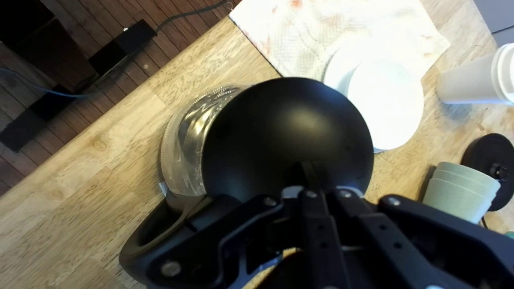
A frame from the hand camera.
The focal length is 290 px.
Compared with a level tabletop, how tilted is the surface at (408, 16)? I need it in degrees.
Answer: 2°.
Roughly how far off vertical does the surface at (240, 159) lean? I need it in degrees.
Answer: 60°.
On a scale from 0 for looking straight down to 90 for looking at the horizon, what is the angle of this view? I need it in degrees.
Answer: 20°.
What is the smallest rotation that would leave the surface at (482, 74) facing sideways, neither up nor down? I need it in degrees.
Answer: 16°.
